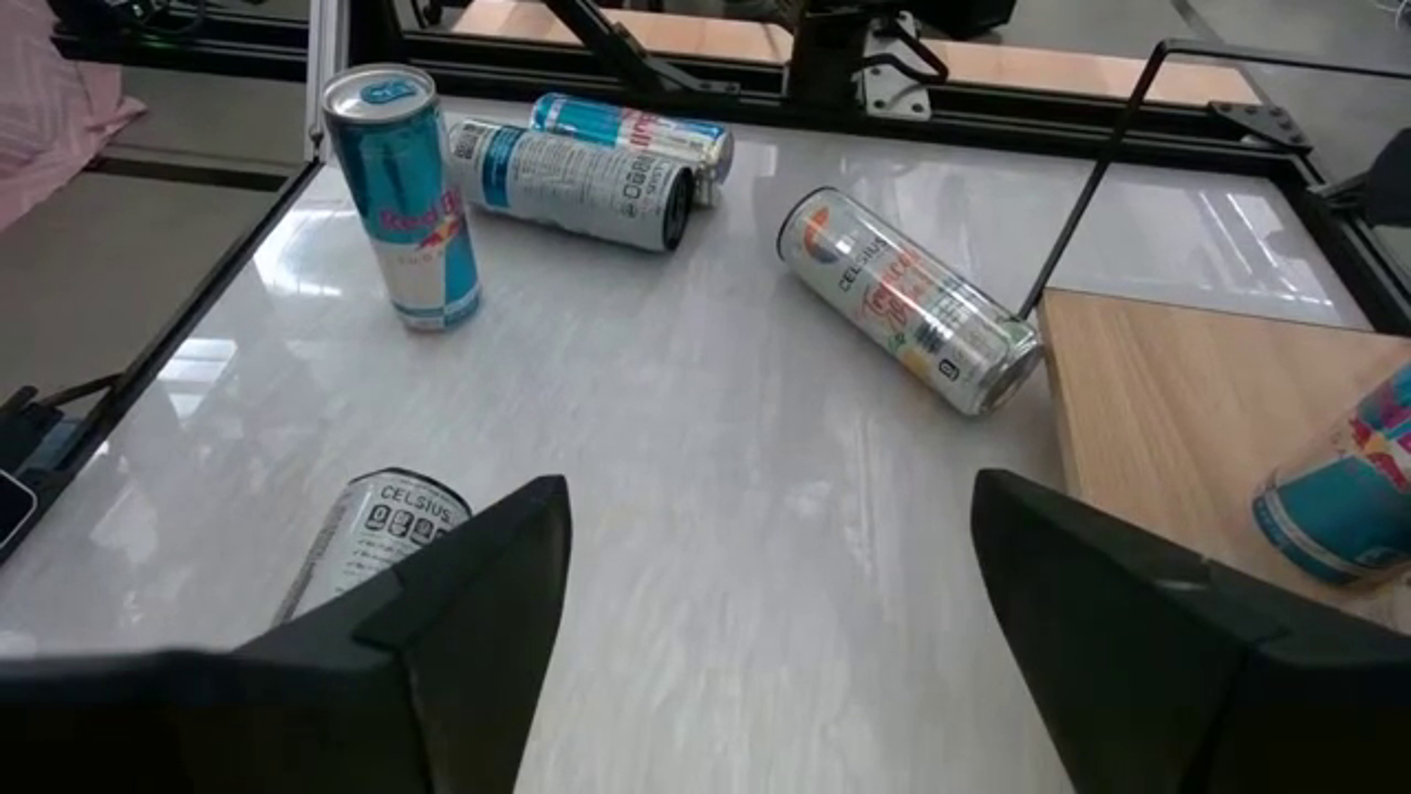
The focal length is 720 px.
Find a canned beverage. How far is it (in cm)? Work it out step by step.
Position in the image: (949, 331)
Endpoints: (794, 208), (1018, 387)
Apparent size = √((1018 - 794)² + (387 - 208)²) = 287 px
Real size ≈ 16.0 cm
Depth = focal length · real size / apparent size = 720 · 16.0 / 287 = 40.1 cm
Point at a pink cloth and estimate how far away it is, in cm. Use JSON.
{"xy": [67, 109], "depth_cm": 185.2}
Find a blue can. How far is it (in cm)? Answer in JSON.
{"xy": [1334, 497], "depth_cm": 26.7}
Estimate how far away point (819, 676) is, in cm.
30.0
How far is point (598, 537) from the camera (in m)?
0.337
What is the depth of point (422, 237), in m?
0.366
